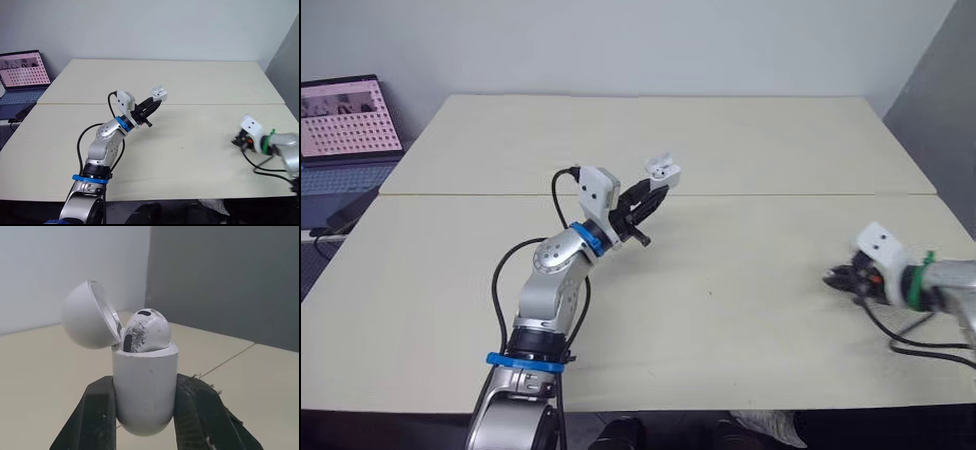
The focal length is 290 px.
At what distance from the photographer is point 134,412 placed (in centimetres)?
8.1

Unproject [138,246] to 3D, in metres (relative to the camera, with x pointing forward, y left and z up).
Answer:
(0.922, 0.036, 0.286)

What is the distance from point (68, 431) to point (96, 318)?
0.100ft

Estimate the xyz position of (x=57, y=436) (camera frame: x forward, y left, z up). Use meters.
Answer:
(0.064, 0.021, -0.023)

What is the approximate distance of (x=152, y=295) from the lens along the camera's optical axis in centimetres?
98.0

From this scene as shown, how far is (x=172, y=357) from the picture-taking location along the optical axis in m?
0.08

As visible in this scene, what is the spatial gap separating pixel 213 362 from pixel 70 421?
0.50 meters

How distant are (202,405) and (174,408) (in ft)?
0.06

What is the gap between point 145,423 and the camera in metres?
0.08

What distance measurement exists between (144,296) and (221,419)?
961mm

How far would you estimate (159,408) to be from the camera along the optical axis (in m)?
0.08

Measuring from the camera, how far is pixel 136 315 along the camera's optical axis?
0.277 ft

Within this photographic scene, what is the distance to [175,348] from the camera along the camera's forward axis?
0.08m

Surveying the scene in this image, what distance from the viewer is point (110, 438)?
63 millimetres

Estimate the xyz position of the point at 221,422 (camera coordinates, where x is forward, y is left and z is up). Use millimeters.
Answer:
(68, -17, -20)

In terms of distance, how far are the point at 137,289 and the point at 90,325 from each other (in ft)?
2.98

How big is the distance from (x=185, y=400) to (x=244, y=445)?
19mm

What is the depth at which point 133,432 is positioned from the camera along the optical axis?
8.6 centimetres
